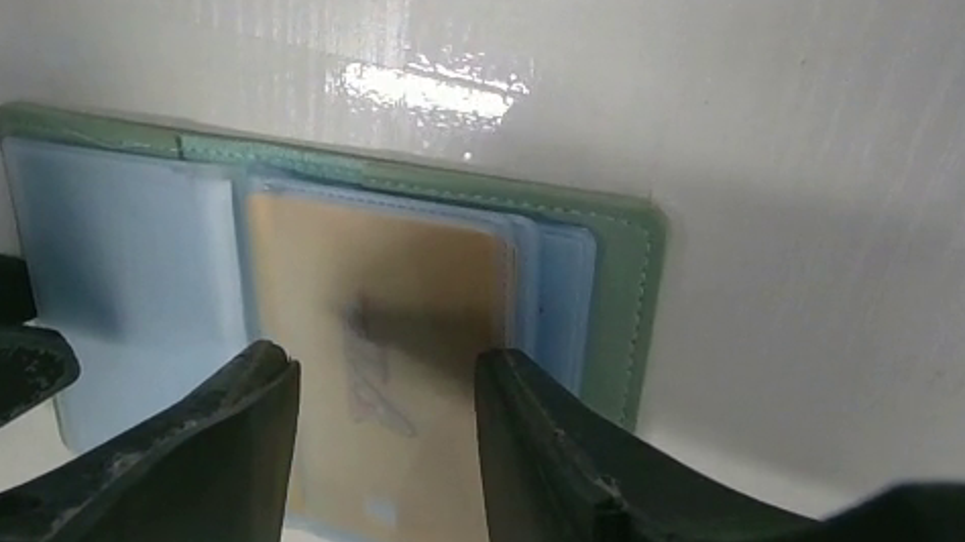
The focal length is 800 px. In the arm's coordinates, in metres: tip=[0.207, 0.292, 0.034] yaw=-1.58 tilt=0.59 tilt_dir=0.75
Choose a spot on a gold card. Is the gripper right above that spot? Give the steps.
Gold card: pixel (387, 300)
Spot straight below the gripper: (410, 329)
Offset right in the picture: about -0.005 m
Offset up in the picture: about 0.006 m
Picture right, in the arm's axes = (cos(yaw), sin(yaw)) = (cos(-1.58), sin(-1.58)) = (-0.009, -1.000)
Picture up, in the arm's axes = (-sin(yaw), cos(yaw)) = (1.000, -0.009)
Move = offset right * picture right + offset up * picture up = -0.005 * (-0.009, -1.000) + 0.006 * (1.000, -0.009) = (0.006, 0.005) m
New position = tip + move = (0.207, 0.292) + (0.006, 0.005) = (0.213, 0.297) m
Distance to move = sqrt(0.006^2 + 0.005^2) = 0.008 m
Lined up (within 0.02 m)? 0.008 < 0.02, so yes
